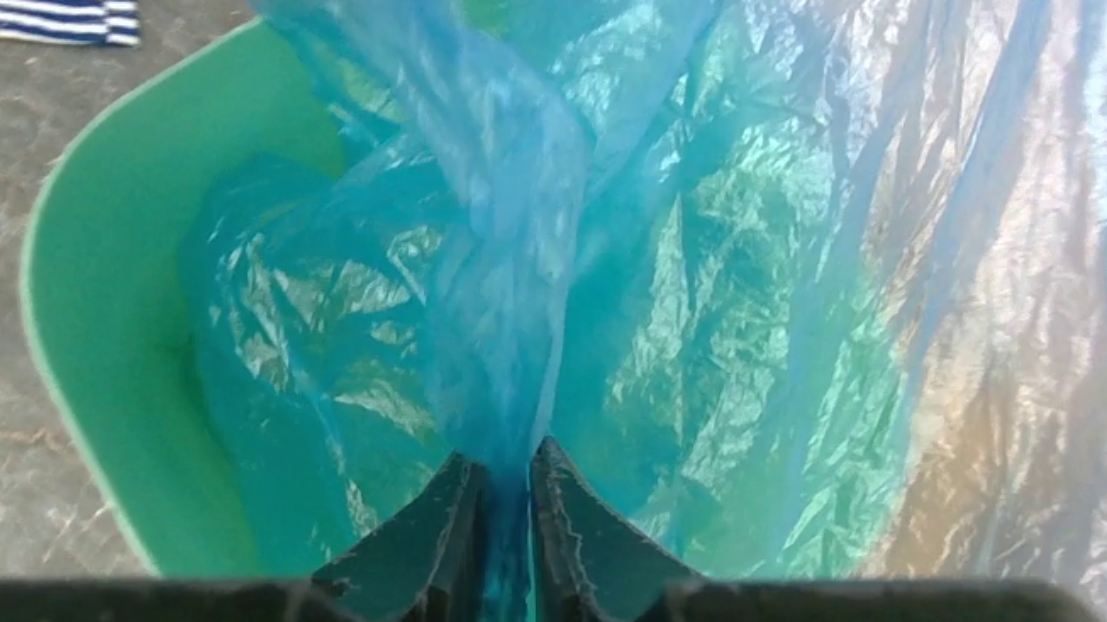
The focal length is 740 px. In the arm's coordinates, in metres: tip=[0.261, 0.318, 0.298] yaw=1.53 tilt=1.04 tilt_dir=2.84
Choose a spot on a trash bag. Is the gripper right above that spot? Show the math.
Trash bag: pixel (726, 234)
Going straight down, the gripper lands at: (507, 450)
Offset right in the picture ~ 0.079 m
Offset up in the picture ~ 0.061 m
Picture right, in the arm's axes = (cos(yaw), sin(yaw)) = (cos(1.53), sin(1.53)) = (0.041, 0.999)
Picture up, in the arm's axes = (-sin(yaw), cos(yaw)) = (-0.999, 0.041)
Move = offset right * picture right + offset up * picture up = 0.079 * (0.041, 0.999) + 0.061 * (-0.999, 0.041) = (-0.058, 0.081) m
Target = tip + move = (0.261, 0.318) + (-0.058, 0.081) = (0.203, 0.399) m
Length of the move = sqrt((-0.058)**2 + 0.081**2) = 0.100 m
Lined up (within 0.02 m)? 0.100 >= 0.02, so no
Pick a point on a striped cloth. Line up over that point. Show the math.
Striped cloth: pixel (36, 0)
Going straight down, the gripper lands at: (507, 450)
Offset right in the picture ~ -0.141 m
Offset up in the picture ~ 0.222 m
Picture right, in the arm's axes = (cos(yaw), sin(yaw)) = (cos(1.53), sin(1.53)) = (0.041, 0.999)
Picture up, in the arm's axes = (-sin(yaw), cos(yaw)) = (-0.999, 0.041)
Move = offset right * picture right + offset up * picture up = -0.141 * (0.041, 0.999) + 0.222 * (-0.999, 0.041) = (-0.228, -0.132) m
Target = tip + move = (0.261, 0.318) + (-0.228, -0.132) = (0.033, 0.186) m
Length of the move = sqrt((-0.228)**2 + (-0.132)**2) = 0.263 m
Lined up already (within 0.02 m)? 0.263 >= 0.02, so no
